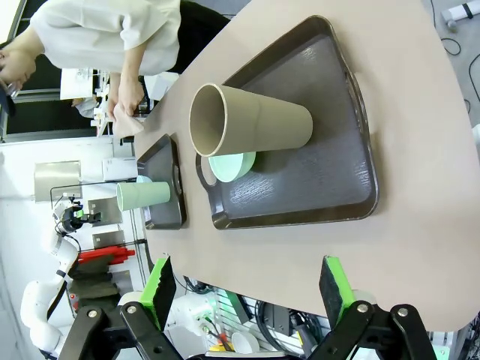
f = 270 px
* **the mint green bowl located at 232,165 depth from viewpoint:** 18.2 in
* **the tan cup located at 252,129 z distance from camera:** 11.8 in
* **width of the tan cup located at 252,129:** 2.8 in
